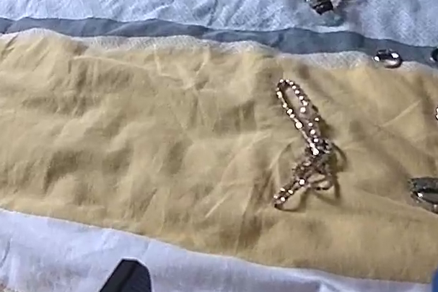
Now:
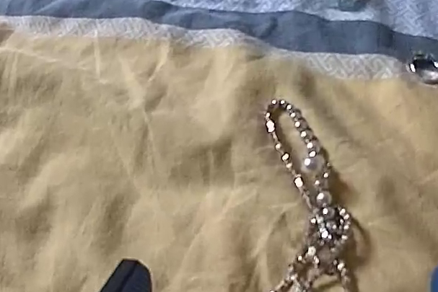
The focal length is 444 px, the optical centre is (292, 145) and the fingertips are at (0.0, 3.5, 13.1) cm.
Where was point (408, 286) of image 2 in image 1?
[371, 180]
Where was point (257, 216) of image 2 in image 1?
[272, 146]
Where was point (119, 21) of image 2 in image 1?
[171, 38]
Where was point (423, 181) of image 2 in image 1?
[384, 125]
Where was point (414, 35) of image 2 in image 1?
[379, 39]
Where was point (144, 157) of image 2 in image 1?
[196, 118]
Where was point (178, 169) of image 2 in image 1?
[219, 123]
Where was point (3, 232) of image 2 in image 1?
[92, 170]
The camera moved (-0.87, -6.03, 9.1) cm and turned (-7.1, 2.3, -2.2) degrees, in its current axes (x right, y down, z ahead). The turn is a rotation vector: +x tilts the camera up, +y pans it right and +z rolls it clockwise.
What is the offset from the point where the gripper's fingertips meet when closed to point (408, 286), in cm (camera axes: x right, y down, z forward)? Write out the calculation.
Match in image 1: (371, 180)
Lens distortion: large, but it mostly cancels out here
With the camera's turn undone = (371, 180) rotated by (7.1, -2.3, 2.2) degrees = (352, 127)
Shift in y = 127 - 286 = -159 px
Pixels from centre = 127 - 145 = -18 px
Depth = (focal length × move down - pixels from centre × move ahead) / shift = (444 × (-6.03) - (-18) × 9.1) / (-159) = (-2677.32 - (-163.8)) / (-159) = -2513.52 / (-159) = 15.8 cm
Right of the camera ≈ 4.4 cm
Down from the camera ≈ 5.4 cm
From the fingertips = (right, down, depth) - fingertips = (4.4, 5.4, 15.8) - (0.0, 3.5, 13.1) = (4.4, 1.9, 2.7) cm
Would the fingertips close on that exact spot? no
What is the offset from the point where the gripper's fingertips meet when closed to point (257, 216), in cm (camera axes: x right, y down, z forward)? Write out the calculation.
Match in image 1: (272, 146)
Lens distortion: small
With the camera's turn undone = (272, 146) rotated by (7.1, -2.3, 2.2) degrees = (255, 90)
Shift in y = 90 - 216 = -126 px
Pixels from centre = 90 - 145 = -55 px
Depth = (focal length × move down - pixels from centre × move ahead) / shift = (444 × (-6.03) - (-55) × 9.1) / (-126) = (-2677.32 - (-500.5)) / (-126) = -2176.82 / (-126) = 17.3 cm
Right of the camera = (x - centre x) × depth / focal length = (257 - 292) × 17.3 / 444 = -1.4 cm
Down from the camera = (y - centre y) × depth / focal length = (216 - 145) × 17.3 / 444 = 2.8 cm
From the fingertips = (right, down, depth) - fingertips = (-1.4, 2.8, 17.3) - (0.0, 3.5, 13.1) = (-1.4, -0.7, 4.2) cm
Would the fingertips close on that exact spot? no
